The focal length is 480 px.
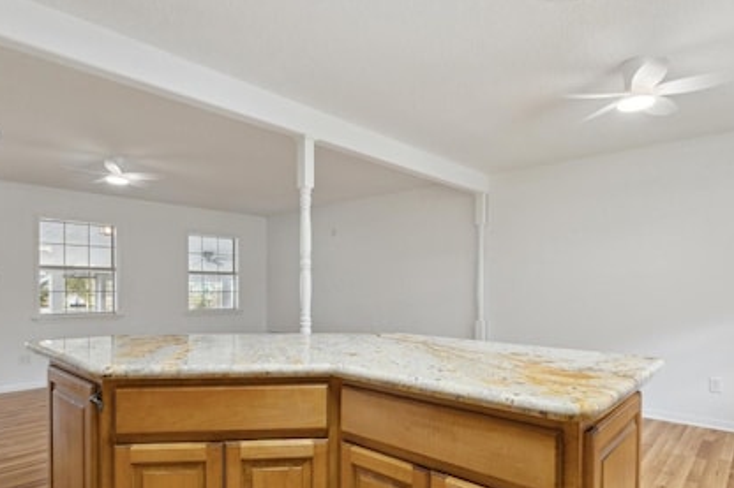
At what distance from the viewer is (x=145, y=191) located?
6.25 meters

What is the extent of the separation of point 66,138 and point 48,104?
784 millimetres

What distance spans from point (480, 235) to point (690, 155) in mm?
2038

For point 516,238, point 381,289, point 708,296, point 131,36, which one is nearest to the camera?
point 131,36

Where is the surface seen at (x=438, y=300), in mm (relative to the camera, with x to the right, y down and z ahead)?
(884, 734, 6049)

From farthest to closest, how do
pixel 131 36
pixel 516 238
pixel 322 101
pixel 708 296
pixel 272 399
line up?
pixel 516 238
pixel 708 296
pixel 322 101
pixel 131 36
pixel 272 399

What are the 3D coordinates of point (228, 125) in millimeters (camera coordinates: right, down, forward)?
(-1117, -927, 3890)

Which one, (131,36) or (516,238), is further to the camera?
(516,238)

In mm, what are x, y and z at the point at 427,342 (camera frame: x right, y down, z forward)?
(275, 462, 2191)

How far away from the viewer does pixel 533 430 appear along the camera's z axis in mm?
1088

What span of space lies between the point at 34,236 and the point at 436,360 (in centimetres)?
594

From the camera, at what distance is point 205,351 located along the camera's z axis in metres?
1.78

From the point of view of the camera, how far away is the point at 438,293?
6.06 metres

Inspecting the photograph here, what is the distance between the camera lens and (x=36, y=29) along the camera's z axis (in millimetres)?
2254

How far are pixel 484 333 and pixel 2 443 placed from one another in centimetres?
462

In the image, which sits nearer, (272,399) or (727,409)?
(272,399)

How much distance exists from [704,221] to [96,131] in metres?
5.15

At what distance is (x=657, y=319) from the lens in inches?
175

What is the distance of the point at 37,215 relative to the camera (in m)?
5.75

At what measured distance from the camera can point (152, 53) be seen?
2.69 meters

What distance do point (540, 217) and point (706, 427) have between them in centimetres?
240

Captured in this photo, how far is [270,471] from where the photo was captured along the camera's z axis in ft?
4.79

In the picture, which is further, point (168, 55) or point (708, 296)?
point (708, 296)
